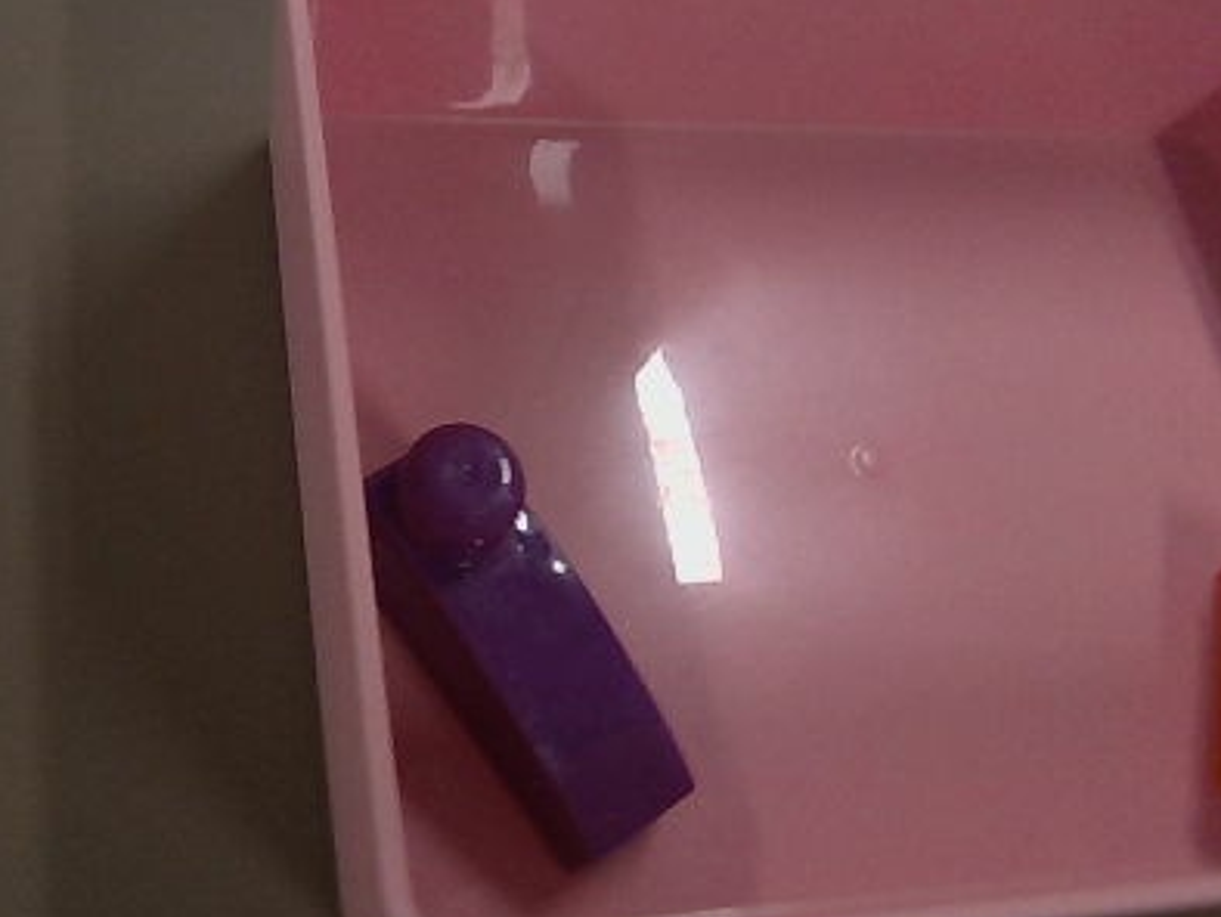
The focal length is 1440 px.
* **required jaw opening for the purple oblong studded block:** 38 mm
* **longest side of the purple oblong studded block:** 95 mm
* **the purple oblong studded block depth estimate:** 304 mm
